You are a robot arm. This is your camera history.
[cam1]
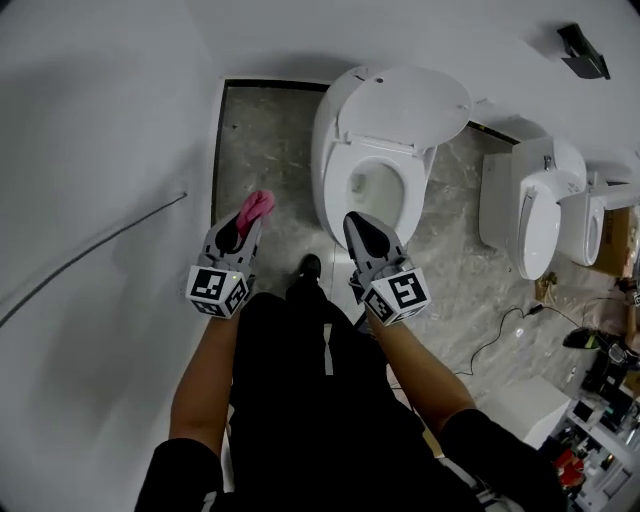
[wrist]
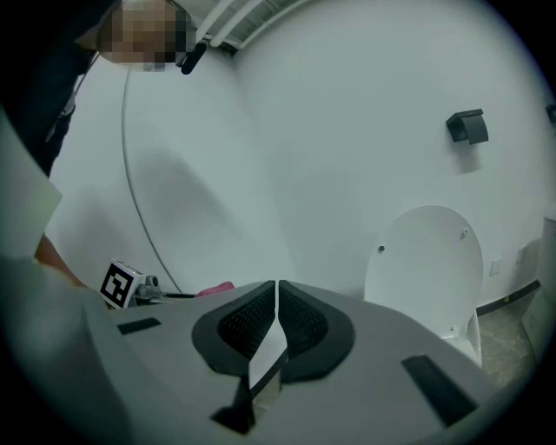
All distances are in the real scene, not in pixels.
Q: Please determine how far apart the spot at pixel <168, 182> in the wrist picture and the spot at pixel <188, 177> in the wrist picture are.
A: I'd say 9.1cm.
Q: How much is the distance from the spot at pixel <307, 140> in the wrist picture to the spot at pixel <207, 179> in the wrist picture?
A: Straight line: 55.8cm.
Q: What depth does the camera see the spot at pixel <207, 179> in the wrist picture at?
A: About 53.9cm from the camera.
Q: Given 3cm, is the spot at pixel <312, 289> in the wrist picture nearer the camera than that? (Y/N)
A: N
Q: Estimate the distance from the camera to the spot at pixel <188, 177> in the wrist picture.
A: Roughly 47.4cm from the viewpoint.
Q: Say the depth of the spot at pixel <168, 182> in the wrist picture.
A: Somewhere near 40.5cm.
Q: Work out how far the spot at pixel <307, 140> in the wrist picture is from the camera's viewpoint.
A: Approximately 65.4cm.
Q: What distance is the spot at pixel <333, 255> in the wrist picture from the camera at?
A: Depth: 71.5cm.
